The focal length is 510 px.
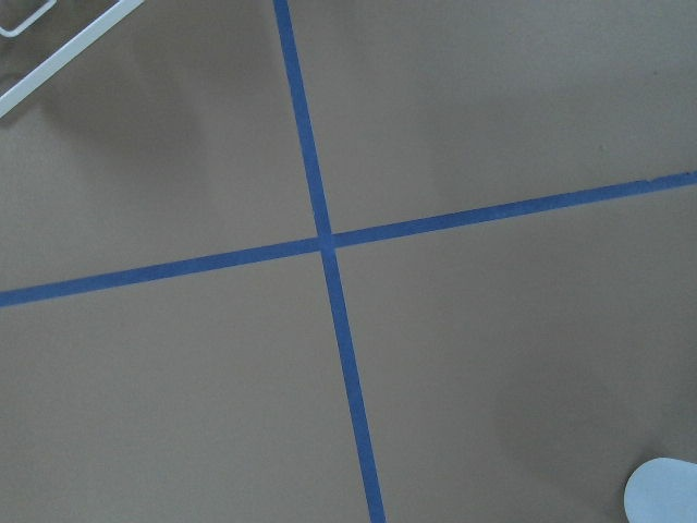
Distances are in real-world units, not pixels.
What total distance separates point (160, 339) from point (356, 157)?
0.179 metres

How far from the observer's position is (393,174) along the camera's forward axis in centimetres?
35.0

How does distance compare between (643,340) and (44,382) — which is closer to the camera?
(44,382)

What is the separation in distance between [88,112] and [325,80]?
16.1cm

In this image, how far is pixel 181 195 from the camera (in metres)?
0.340

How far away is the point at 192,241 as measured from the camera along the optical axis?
0.339 metres

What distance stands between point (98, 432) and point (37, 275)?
0.110m

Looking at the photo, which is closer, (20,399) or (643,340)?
(20,399)

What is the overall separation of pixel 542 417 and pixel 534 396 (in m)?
0.016

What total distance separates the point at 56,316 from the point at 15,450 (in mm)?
89

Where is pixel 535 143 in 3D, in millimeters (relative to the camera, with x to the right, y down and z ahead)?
(131, -85, 357)

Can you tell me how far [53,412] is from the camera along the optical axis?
327 millimetres

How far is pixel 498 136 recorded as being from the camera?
35.6cm

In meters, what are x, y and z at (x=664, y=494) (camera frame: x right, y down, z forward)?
(0.210, 0.153, 0.334)

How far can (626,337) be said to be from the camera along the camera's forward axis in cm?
35.1

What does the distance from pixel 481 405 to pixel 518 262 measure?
10.2cm

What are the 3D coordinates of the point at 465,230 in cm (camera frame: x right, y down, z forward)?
(8.0, -2.3, 35.0)

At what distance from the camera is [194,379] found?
13.13 inches

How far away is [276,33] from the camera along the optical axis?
0.351 m

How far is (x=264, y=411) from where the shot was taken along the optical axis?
33.5 cm
